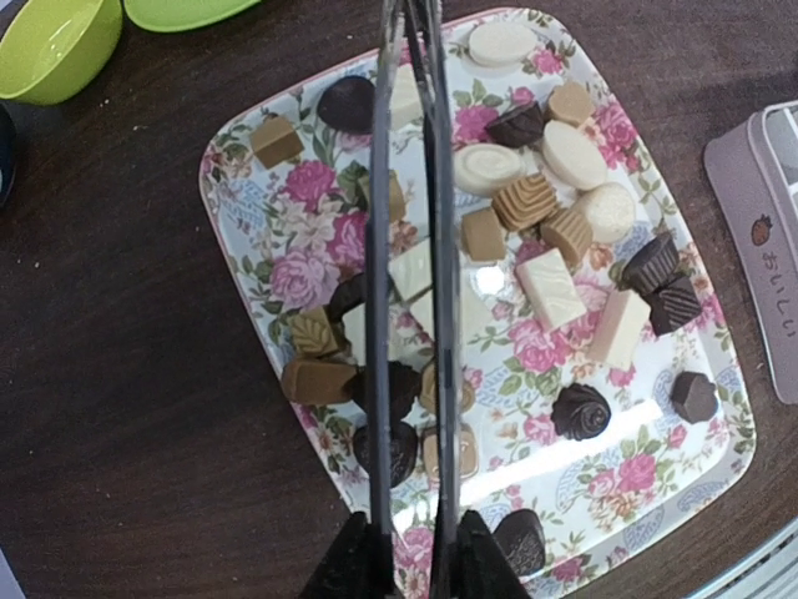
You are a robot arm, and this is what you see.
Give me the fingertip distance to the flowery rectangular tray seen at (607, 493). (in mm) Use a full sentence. The distance from the fingertips to the flowery rectangular tray is 149 millimeters.
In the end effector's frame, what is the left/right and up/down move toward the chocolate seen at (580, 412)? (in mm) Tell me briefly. You'd move 75 millimeters right and 28 millimeters down.
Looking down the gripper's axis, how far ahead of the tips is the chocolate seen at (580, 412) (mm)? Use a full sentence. To be level with the chocolate seen at (580, 412), the gripper must still advance 80 millimeters.
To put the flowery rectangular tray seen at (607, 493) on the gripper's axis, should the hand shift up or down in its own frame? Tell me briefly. Move the gripper down.
